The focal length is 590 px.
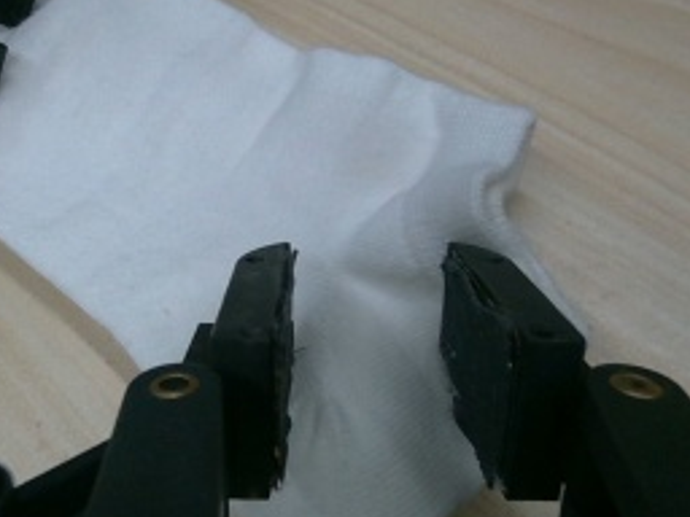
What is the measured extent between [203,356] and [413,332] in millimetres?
36

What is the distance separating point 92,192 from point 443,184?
7.7cm

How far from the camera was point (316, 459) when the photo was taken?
89 mm

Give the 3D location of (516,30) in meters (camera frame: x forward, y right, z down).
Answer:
(0.150, 0.043, -0.058)

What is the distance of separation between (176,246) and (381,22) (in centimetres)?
8.6

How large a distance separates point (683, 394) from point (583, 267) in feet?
0.191

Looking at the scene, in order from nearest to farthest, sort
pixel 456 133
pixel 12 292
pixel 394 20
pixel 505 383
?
pixel 505 383, pixel 456 133, pixel 12 292, pixel 394 20

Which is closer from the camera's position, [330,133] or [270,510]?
[270,510]

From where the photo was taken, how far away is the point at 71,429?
0.386 ft

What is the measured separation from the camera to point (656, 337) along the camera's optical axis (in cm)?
11.4

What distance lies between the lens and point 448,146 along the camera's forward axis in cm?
10.5

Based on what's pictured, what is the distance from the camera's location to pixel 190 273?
0.354ft

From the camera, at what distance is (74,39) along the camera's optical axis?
149 mm

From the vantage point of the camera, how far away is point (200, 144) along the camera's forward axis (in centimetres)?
12.7

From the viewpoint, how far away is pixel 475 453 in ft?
0.263

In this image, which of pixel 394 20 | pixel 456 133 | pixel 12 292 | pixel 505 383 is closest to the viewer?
pixel 505 383

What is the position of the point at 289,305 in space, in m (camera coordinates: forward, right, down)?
(0.085, -0.008, 0.007)

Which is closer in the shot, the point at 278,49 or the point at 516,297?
the point at 516,297

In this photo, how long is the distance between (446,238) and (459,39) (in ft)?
0.251

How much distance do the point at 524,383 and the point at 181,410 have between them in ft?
0.127

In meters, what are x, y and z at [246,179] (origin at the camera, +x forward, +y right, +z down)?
(0.119, -0.020, -0.016)

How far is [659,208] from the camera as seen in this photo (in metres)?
0.125

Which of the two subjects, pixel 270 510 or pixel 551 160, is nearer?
pixel 270 510
